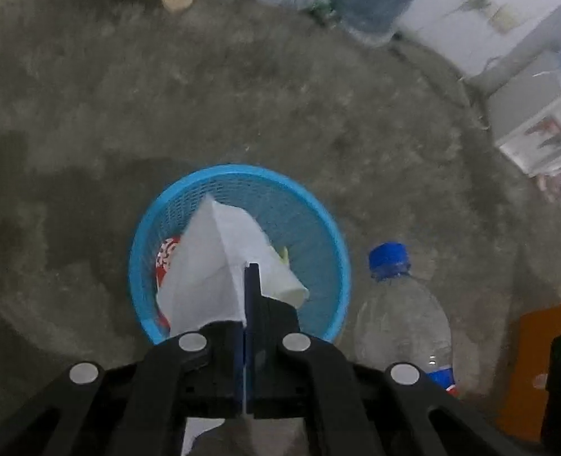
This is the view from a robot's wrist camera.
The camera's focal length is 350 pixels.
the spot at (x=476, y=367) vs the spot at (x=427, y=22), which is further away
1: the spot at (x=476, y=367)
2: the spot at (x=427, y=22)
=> 2
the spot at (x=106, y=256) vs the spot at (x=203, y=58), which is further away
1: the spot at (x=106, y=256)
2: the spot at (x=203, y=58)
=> 2
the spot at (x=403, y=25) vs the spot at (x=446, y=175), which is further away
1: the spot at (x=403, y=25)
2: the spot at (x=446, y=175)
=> 1
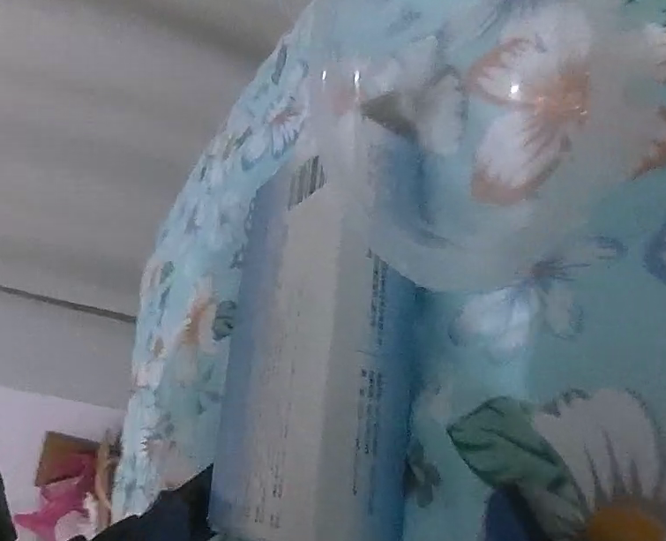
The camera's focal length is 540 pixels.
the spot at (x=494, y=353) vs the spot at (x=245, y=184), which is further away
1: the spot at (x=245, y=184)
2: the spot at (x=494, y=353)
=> 1
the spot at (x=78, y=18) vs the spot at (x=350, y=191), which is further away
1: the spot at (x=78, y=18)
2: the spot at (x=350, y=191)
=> 1
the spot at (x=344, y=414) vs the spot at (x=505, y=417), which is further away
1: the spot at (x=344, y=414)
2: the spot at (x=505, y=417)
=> 1
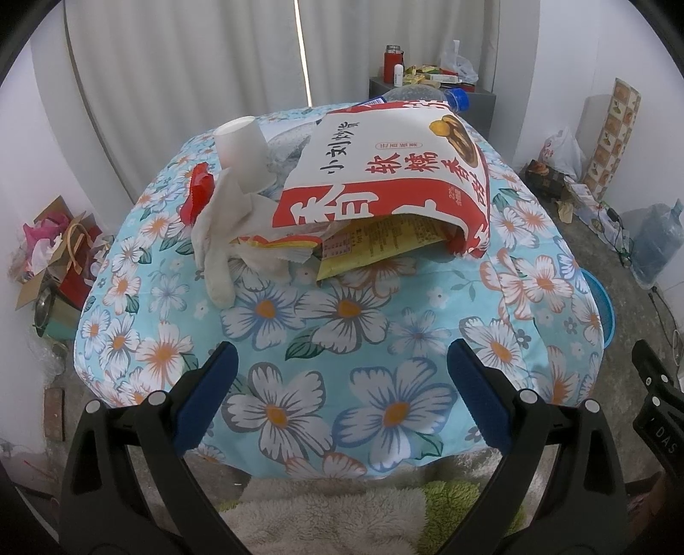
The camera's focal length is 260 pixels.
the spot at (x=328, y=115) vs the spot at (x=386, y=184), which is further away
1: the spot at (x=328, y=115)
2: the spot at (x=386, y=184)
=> 1
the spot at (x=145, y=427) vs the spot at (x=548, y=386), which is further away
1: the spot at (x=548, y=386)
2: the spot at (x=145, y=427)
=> 1
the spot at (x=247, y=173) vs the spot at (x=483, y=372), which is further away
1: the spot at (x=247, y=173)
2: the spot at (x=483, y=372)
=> 1
